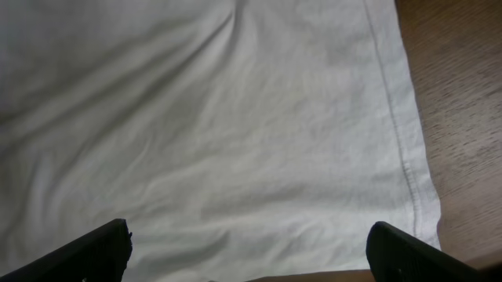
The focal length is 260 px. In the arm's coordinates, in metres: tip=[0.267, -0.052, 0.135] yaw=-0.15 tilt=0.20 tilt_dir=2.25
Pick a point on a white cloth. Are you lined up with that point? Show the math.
White cloth: at (212, 121)
Where the gripper would land: (272, 132)
Offset right in the image ≈ -0.056 m
Offset up in the image ≈ 0.008 m
Image right, in the arm's axes = (cos(yaw), sin(yaw)) = (cos(-0.15), sin(-0.15)) = (0.989, -0.149)
Image up, in the arm's axes = (-sin(yaw), cos(yaw)) = (0.149, 0.989)
Move = offset right × image right + offset up × image up = -0.056 × (0.989, -0.149) + 0.008 × (0.149, 0.989) = (-0.054, 0.016) m
Target = tip + move = (0.267, -0.052) + (-0.054, 0.016) = (0.213, -0.036) m
Length of the move = √((-0.054)² + 0.016²) = 0.056 m
Lined up (within 0.02 m)? 0.056 ≥ 0.02, so no
